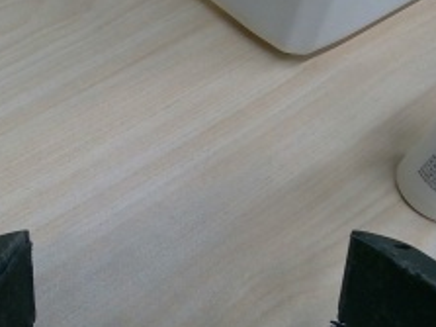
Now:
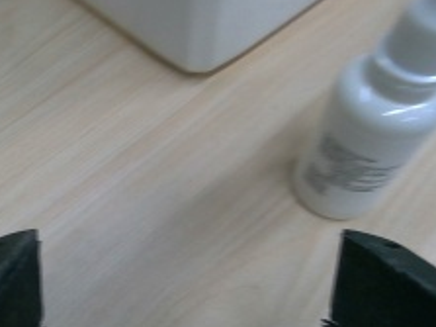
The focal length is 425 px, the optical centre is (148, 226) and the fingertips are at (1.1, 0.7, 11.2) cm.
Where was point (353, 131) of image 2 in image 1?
out of view
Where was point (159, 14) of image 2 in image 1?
out of view
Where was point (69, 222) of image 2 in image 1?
[148, 195]
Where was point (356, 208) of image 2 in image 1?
out of view
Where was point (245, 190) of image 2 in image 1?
[343, 182]
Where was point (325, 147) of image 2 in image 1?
out of view
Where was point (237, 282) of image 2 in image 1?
[331, 280]
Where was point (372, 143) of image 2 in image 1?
out of view
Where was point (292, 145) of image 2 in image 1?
[396, 140]
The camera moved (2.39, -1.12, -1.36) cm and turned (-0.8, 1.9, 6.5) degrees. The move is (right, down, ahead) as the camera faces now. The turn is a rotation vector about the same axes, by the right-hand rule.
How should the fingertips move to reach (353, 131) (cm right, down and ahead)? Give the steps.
Same point in image 1: out of view, so can't triangulate
Depth ≈ 12.1 cm
Right of the camera = (x − centre x) × depth ÷ focal length = (353 − 148) × 12.1 ÷ 425 = 5.8 cm
Down from the camera = (y − centre y) × depth ÷ focal length = (131 − 226) × 12.1 ÷ 425 = -2.7 cm
Offset = (right, down, depth) − fingertips = (5.8, -2.7, 12.1) − (1.1, 0.7, 11.2) = (4.7, -3.4, 0.9) cm
Between the fingers? no
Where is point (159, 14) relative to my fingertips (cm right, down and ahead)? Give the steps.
Same point in image 1: out of view, so can't triangulate
Depth ≈ 17.2 cm
Right of the camera = (x − centre x) × depth ÷ focal length = (159 − 148) × 17.2 ÷ 425 = 0.4 cm
Down from the camera = (y − centre y) × depth ÷ focal length = (14 − 226) × 17.2 ÷ 425 = -8.6 cm
Offset = (right, down, depth) − fingertips = (0.4, -8.6, 17.2) − (1.1, 0.7, 11.2) = (-0.7, -9.3, 6.0) cm
Between the fingers? no
